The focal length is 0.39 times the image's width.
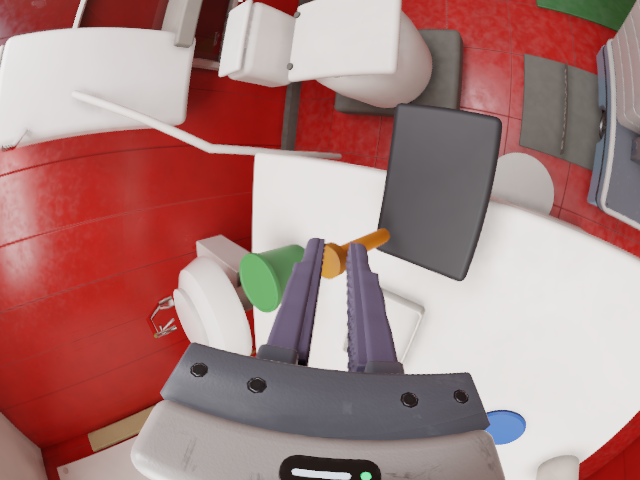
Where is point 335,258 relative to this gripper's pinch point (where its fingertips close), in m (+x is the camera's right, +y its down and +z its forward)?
(0.001, 0.006, 0.020)

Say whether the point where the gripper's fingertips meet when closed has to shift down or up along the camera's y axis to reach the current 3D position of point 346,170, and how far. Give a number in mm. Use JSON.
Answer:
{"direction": "up", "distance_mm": 120}

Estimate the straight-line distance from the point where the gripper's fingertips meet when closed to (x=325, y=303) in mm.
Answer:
348

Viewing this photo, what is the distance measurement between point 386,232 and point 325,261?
10.1cm

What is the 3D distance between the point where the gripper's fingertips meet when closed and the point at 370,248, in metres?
0.078

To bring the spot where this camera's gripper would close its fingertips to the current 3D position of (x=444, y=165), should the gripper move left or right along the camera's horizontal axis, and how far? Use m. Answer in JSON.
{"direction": "right", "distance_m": 0.115}

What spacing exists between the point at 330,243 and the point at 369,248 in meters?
0.053

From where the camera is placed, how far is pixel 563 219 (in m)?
0.714

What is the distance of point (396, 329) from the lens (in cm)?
39.5

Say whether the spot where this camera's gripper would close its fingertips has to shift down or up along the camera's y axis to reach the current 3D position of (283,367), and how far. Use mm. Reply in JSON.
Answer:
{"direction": "down", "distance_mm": 24}

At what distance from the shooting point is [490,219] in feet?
0.882

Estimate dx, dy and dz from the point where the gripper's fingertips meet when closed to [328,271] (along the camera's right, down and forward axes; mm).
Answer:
(-4, 16, 25)

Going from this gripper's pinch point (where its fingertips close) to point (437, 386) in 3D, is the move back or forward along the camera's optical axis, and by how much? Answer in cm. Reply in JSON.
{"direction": "back", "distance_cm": 11.5}

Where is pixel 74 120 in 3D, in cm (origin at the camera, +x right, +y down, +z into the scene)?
(-78.1, -38.0, 45.5)

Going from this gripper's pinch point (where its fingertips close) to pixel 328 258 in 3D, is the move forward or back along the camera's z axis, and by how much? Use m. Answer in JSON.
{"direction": "forward", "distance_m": 0.022}

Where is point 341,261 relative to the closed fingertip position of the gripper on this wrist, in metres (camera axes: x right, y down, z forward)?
(0.005, 0.008, 0.020)

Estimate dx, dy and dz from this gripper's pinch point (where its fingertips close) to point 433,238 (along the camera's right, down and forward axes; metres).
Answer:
(0.111, -0.010, 0.083)

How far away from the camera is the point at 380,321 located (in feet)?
0.303

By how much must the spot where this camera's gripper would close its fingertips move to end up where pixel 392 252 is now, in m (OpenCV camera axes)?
(0.075, 0.007, 0.120)
